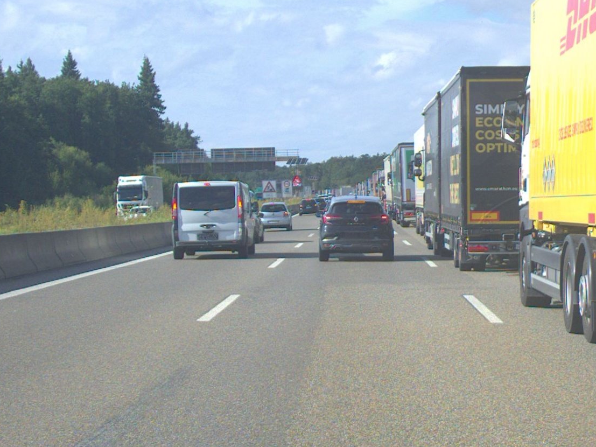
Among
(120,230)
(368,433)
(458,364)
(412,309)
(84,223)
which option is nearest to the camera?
(368,433)

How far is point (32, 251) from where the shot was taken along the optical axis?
37.6 metres

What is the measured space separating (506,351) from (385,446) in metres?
6.93

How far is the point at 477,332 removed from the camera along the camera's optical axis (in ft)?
66.4

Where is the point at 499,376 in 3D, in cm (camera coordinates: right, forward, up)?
(171, 1559, -129)

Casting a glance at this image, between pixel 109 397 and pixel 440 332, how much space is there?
23.1 ft

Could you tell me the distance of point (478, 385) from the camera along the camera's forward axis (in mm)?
14758

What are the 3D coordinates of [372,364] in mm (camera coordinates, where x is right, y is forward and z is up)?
(671, 16619, -1260)

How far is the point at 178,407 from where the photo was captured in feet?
43.5

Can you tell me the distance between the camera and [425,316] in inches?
914

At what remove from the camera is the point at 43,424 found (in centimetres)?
1226

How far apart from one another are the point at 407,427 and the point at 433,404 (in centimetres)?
125

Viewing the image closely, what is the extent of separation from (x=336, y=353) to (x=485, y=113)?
18104mm

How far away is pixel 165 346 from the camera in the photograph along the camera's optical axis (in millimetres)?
18453

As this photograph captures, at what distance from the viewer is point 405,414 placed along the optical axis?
42.2ft

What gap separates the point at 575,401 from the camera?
1378cm

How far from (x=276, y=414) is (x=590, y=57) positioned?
8226 millimetres

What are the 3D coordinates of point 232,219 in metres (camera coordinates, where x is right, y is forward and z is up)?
(-1.63, 45.90, 0.10)

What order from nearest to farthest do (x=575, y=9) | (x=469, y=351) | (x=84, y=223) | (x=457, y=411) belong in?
(x=457, y=411) < (x=469, y=351) < (x=575, y=9) < (x=84, y=223)

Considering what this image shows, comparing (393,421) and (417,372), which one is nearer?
(393,421)

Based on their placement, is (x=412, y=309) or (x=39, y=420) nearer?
(x=39, y=420)

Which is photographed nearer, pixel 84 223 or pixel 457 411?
pixel 457 411

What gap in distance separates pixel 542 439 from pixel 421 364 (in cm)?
520
